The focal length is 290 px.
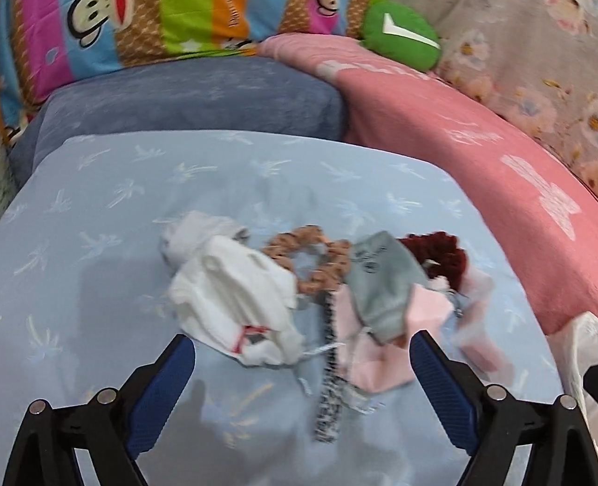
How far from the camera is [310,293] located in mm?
200

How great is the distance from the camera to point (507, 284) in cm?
28.3

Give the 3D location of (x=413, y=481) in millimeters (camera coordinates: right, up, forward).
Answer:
(78, -161, 133)

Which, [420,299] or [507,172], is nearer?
[420,299]

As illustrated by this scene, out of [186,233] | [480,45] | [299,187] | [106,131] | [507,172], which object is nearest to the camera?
[186,233]

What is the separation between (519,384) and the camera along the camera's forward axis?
0.191 m

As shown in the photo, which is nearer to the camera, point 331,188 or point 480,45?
point 331,188

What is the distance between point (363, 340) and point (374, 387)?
3.6 centimetres

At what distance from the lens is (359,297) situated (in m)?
0.219

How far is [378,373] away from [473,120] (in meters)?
0.729

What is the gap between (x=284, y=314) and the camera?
0.168m

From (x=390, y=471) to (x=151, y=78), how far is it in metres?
0.823

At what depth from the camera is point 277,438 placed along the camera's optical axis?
0.485 feet

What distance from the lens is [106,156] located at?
0.312 m

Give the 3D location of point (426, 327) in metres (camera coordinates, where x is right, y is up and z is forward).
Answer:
(0.095, -0.063, 0.192)

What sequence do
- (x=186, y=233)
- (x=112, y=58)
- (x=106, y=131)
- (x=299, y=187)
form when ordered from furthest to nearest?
1. (x=112, y=58)
2. (x=106, y=131)
3. (x=299, y=187)
4. (x=186, y=233)

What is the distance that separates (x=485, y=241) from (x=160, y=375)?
0.394m

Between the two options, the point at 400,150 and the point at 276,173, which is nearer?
the point at 276,173

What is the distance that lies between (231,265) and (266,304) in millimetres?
30

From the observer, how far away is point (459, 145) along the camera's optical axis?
450 mm

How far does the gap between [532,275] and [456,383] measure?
1.529ft

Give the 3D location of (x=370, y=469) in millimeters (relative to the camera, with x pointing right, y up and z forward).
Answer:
(47, -147, 139)

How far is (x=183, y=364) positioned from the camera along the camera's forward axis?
0.321 ft
